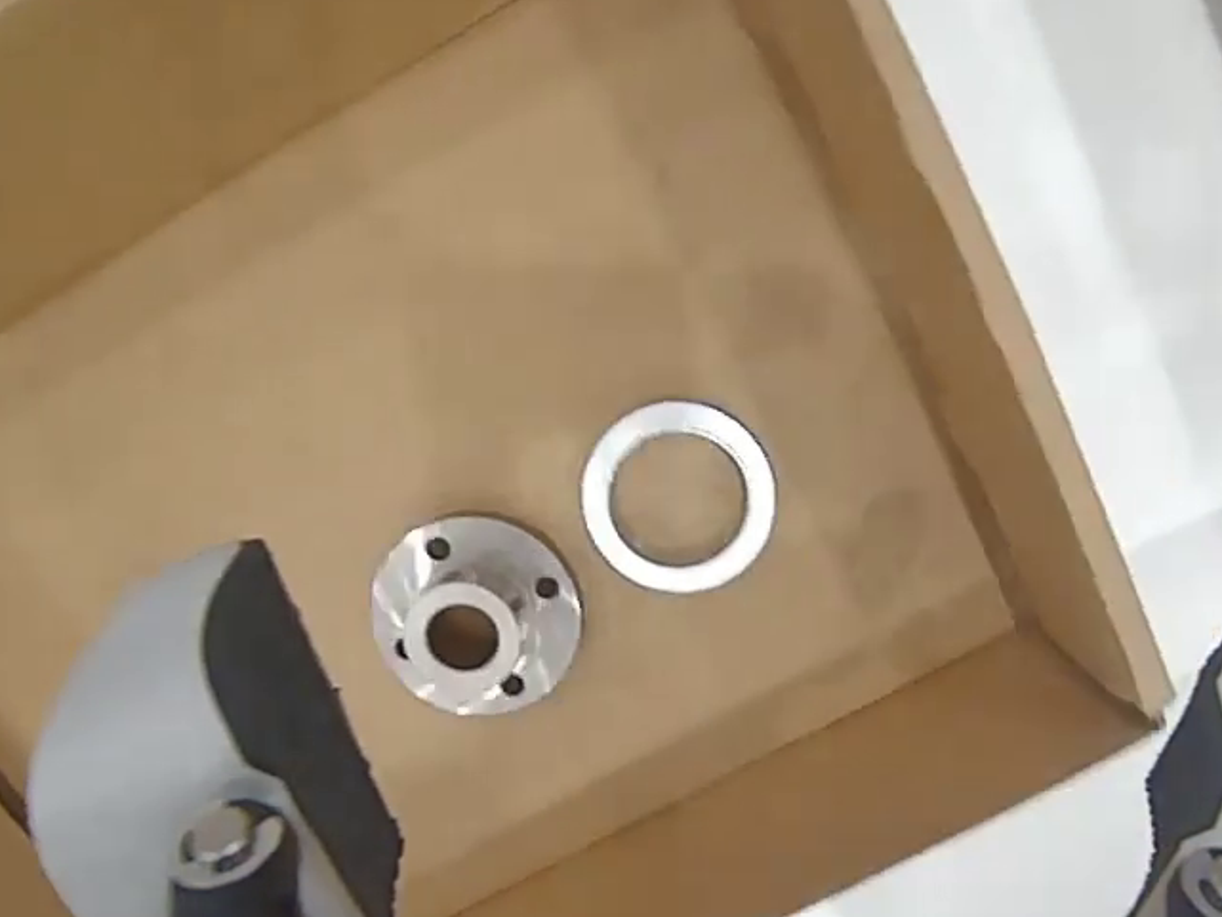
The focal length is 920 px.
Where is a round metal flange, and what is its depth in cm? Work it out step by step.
Pixel: (477, 616)
Edges: (372, 615), (580, 615)
Size in the image = 580 - 372 = 208 px
Actual size: about 5.6 cm
Depth = focal length * actual size / size in the image = 920 * 5.6 / 208 = 24.8 cm
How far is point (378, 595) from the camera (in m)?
0.245
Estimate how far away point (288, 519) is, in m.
0.243
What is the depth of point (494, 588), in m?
0.233
